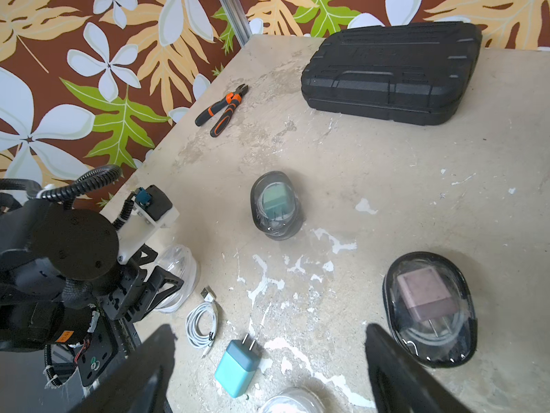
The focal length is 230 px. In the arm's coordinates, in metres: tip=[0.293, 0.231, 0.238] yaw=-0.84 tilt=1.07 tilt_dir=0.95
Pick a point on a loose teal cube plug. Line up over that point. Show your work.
Loose teal cube plug: at (235, 368)
Going straight down, the gripper lands at: (341, 355)
Gap right in the image ≈ -0.127 m
Gap up in the image ≈ -0.013 m
Image right, in the arm's axes = (cos(yaw), sin(yaw)) = (cos(-0.84), sin(-0.84)) = (0.667, -0.745)
Image up, in the arm's axes = (-sin(yaw), cos(yaw)) = (0.745, 0.667)
Move = gap right × image right + gap up × image up = -0.127 × (0.667, -0.745) + (-0.013) × (0.745, 0.667) = (-0.094, 0.086) m
New position = tip + move = (0.293, 0.231) + (-0.094, 0.086) = (0.199, 0.317) m
Length of the move = √((-0.094)² + 0.086²) = 0.127 m
Lined up to begin with (within 0.02 m)? 0.127 ≥ 0.02, so no
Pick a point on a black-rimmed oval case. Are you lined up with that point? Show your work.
Black-rimmed oval case: at (427, 307)
Going straight down, the gripper lands at: (341, 355)
Gap right in the image ≈ 0.096 m
Gap up in the image ≈ 0.038 m
Image right, in the arm's axes = (cos(yaw), sin(yaw)) = (cos(-0.84), sin(-0.84)) = (0.667, -0.745)
Image up, in the arm's axes = (-sin(yaw), cos(yaw)) = (0.745, 0.667)
Move = gap right × image right + gap up × image up = 0.096 × (0.667, -0.745) + 0.038 × (0.745, 0.667) = (0.092, -0.046) m
New position = tip + move = (0.293, 0.231) + (0.092, -0.046) = (0.385, 0.185) m
Length of the move = √(0.092² + (-0.046)²) = 0.103 m
Lined up (within 0.02 m)? 0.103 ≥ 0.02, so no
